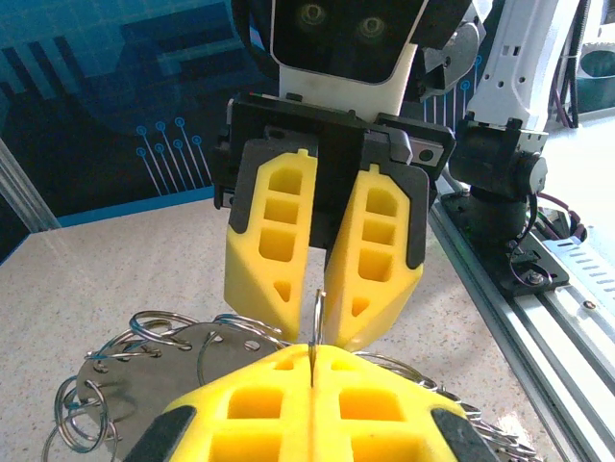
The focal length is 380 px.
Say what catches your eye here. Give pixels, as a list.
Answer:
- keyring (317, 319)

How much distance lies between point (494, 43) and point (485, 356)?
0.963 ft

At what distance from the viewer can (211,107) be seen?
0.664 meters

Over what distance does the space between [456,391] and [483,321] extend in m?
0.083

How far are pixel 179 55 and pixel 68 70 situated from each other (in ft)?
0.617

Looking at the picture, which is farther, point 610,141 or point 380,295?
point 610,141

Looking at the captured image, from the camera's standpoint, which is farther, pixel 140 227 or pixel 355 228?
pixel 140 227

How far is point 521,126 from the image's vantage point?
13.74 inches

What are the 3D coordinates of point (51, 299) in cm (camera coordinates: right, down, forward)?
(-36.7, 9.9, 53.0)

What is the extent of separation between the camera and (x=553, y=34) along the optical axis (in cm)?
32.6

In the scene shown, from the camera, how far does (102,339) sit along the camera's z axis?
0.448 m

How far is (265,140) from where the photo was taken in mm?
136

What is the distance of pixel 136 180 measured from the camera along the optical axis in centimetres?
73.7

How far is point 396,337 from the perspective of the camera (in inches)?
14.59

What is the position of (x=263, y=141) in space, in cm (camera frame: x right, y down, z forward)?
(-1.5, -3.1, 13.2)

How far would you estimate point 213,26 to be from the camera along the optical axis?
23.35 inches

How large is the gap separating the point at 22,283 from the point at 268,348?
2.074 ft
